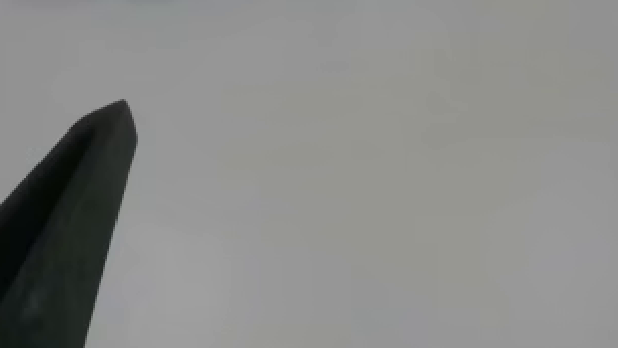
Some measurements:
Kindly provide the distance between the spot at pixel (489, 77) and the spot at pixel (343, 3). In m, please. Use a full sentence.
The straight-line distance between the spot at pixel (489, 77) and the spot at pixel (343, 3) is 0.117 m.
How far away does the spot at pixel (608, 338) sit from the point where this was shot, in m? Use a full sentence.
The camera is separated from the spot at pixel (608, 338) by 0.246 m.
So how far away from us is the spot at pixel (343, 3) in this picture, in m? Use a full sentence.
The spot at pixel (343, 3) has a depth from the camera of 0.425 m.
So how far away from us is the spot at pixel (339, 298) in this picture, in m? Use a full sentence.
Measured from the camera, the spot at pixel (339, 298) is 0.268 m away.
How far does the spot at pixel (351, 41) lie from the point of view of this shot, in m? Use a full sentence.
The spot at pixel (351, 41) is at a depth of 0.394 m.
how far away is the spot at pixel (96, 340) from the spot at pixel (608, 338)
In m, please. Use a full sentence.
The spot at pixel (96, 340) lies at a distance from the spot at pixel (608, 338) of about 0.199 m.
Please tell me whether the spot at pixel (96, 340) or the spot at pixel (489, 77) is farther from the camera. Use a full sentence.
Of the spot at pixel (96, 340) and the spot at pixel (489, 77), the one with the larger depth is the spot at pixel (489, 77).
